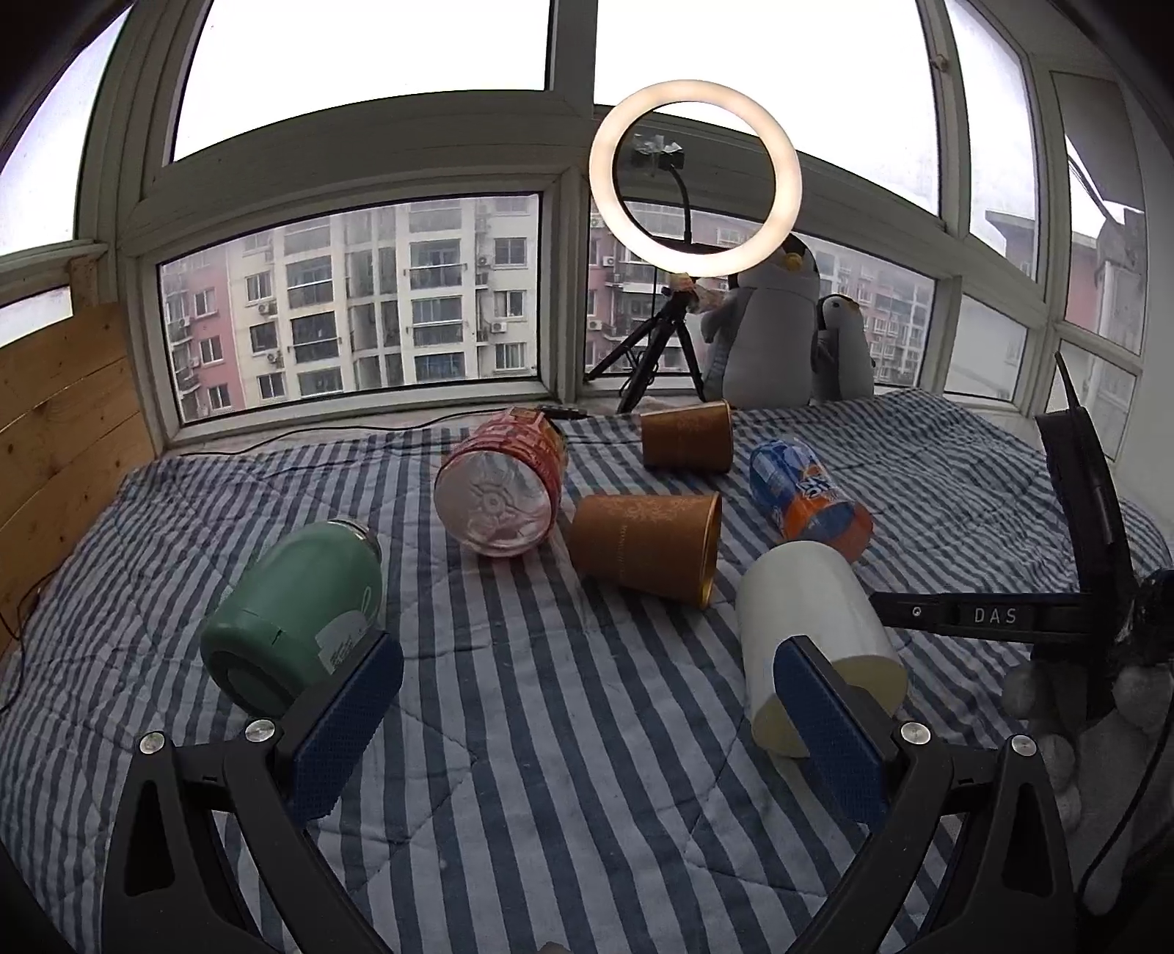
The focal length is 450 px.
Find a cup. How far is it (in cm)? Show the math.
Location: (654, 544)
Endpoints: (637, 589), (649, 495)
Apparent size = √((649 − 637)² + (589 − 495)²) = 95 px
Actual size ≈ 5.5 cm
Distance from the camera = focal length × actual size / apparent size = 450 × 5.5 / 95 = 26.1 cm
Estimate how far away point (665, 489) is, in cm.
39.5
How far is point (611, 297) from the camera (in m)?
0.616
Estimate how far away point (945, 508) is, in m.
0.380
